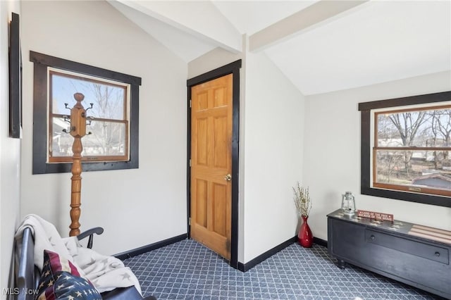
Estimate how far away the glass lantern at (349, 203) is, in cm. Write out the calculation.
Opposite edges: (346, 191), (349, 215)
True size ≈ 28.9 cm
Size in pixels = √((349 - 346)² + (215 - 191)²) = 24 px
Focal length ≈ 220 px
Depth = focal length × true size / size in pixels = 220 × 28.9 / 24 = 264.9 cm
